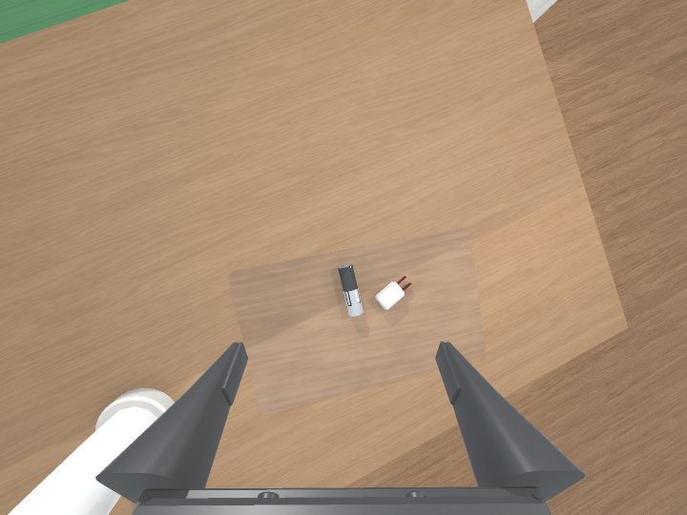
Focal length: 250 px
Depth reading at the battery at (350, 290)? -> 34.6 cm
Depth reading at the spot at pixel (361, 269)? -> 36.7 cm
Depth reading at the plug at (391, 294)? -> 35.7 cm
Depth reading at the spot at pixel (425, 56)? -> 35.8 cm
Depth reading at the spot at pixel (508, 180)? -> 38.9 cm
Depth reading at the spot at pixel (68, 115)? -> 30.5 cm
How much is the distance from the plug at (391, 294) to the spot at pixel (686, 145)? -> 219.0 cm
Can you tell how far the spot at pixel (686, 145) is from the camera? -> 138.8 cm
